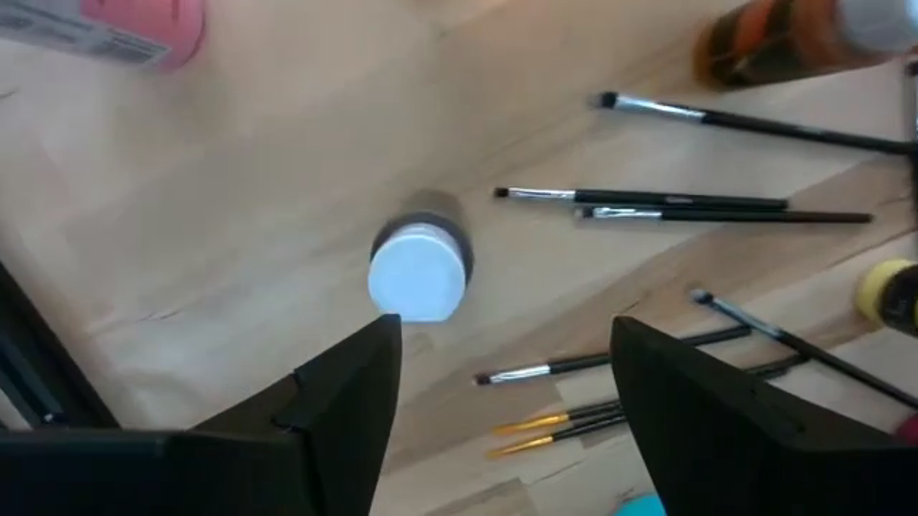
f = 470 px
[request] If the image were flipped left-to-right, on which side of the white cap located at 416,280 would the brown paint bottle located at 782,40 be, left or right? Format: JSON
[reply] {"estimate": "left"}
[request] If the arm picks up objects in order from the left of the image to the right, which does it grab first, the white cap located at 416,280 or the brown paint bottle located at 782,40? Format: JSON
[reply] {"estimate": "the white cap"}
